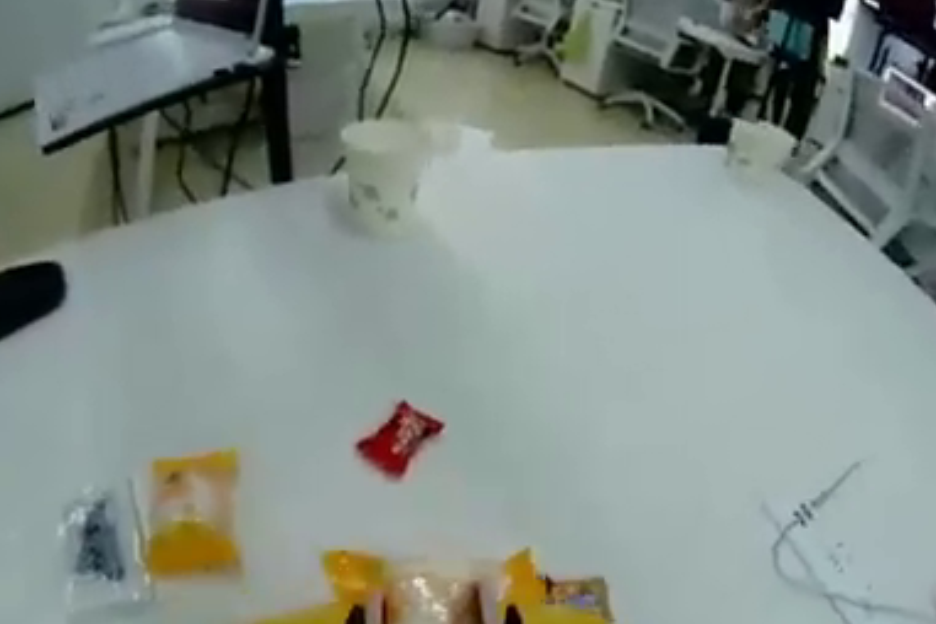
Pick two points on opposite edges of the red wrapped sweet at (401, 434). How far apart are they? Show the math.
True size ≈ 4.0 cm
Endpoints: (374, 466), (421, 412)
Apparent size = sqrt((421 - 374)^2 + (466 - 412)^2) = 72 px
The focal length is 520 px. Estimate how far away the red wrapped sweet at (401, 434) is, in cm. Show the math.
Depth = focal length * true size / apparent size = 520 * 4.0 / 72 = 28.9 cm
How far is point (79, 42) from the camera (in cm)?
272.3
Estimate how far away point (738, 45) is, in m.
2.561
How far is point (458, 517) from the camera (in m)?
0.265
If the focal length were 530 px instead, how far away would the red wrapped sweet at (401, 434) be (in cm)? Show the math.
Depth = focal length * true size / apparent size = 530 * 4.0 / 72 = 29.4 cm
